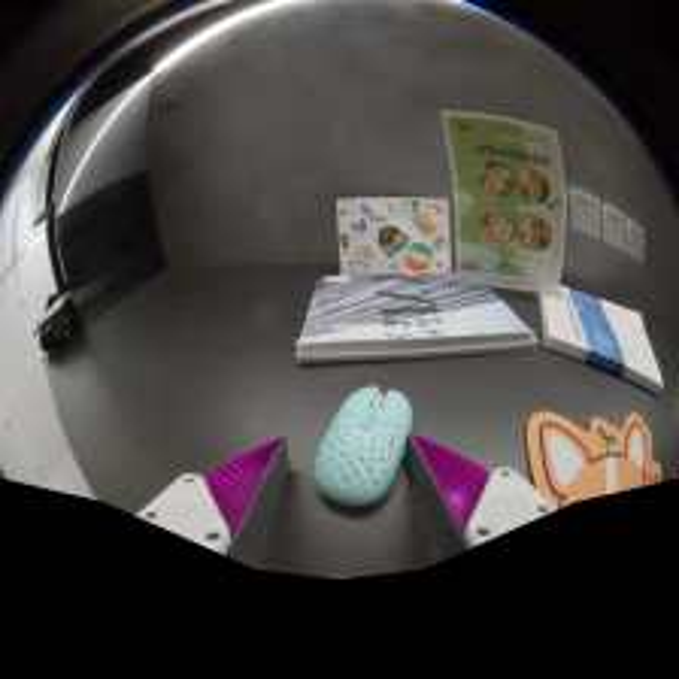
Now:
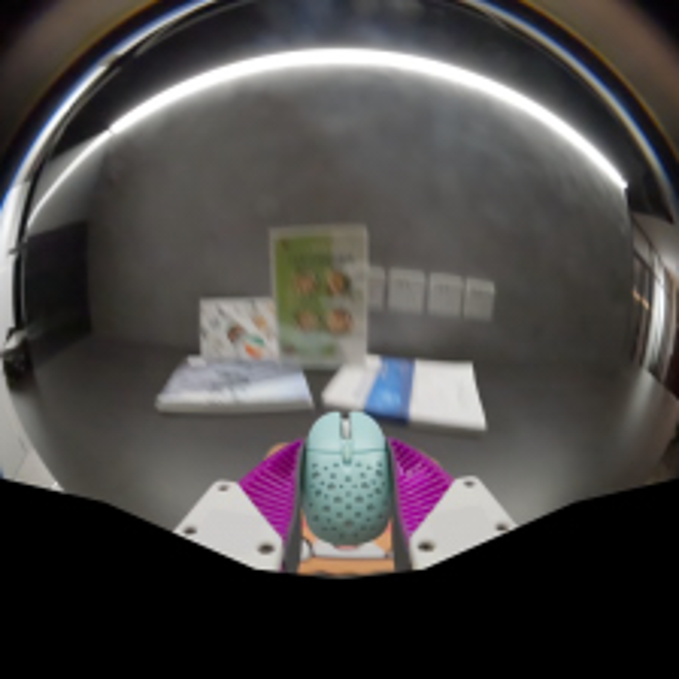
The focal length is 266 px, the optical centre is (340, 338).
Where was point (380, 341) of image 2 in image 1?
[562, 266]
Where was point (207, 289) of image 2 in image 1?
[341, 187]
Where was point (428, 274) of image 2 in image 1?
[601, 198]
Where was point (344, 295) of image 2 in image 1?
[542, 203]
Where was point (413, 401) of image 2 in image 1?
[622, 349]
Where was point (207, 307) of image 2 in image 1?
[348, 208]
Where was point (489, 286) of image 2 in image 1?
[641, 227]
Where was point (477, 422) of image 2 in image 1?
[659, 382]
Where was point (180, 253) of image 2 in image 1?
[294, 147]
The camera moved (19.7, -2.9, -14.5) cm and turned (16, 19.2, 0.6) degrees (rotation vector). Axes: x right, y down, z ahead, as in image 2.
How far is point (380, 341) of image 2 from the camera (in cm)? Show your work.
In image 1: (562, 266)
Lens distortion: too large to triangulate
Depth by eye ~ 67.8 cm
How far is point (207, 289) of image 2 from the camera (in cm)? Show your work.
In image 1: (341, 187)
Lens distortion: too large to triangulate
Depth by eye ~ 66.4 cm
